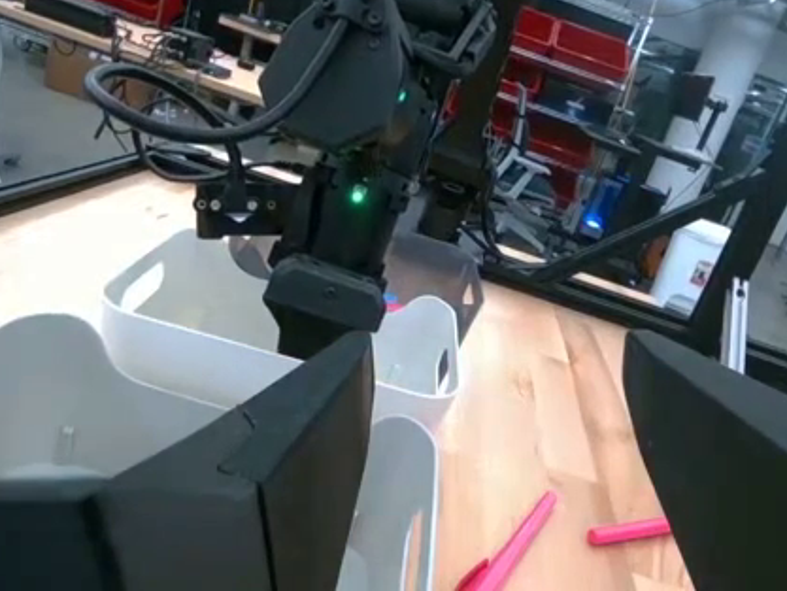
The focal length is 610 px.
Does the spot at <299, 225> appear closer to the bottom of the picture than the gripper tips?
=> no
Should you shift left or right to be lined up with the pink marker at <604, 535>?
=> right
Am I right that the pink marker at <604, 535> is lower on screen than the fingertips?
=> yes
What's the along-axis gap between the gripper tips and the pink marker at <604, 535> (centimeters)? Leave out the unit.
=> 20.1
